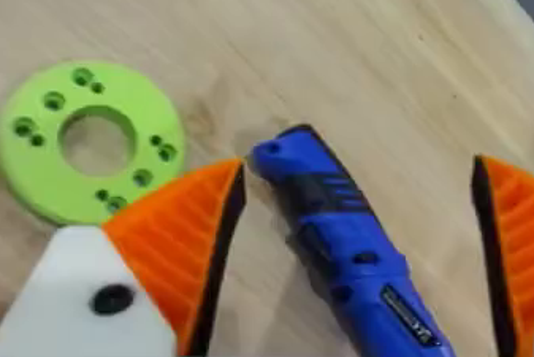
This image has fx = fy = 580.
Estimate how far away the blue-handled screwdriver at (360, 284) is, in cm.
35.4
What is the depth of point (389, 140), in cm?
42.1
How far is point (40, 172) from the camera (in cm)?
28.0
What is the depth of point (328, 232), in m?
0.339
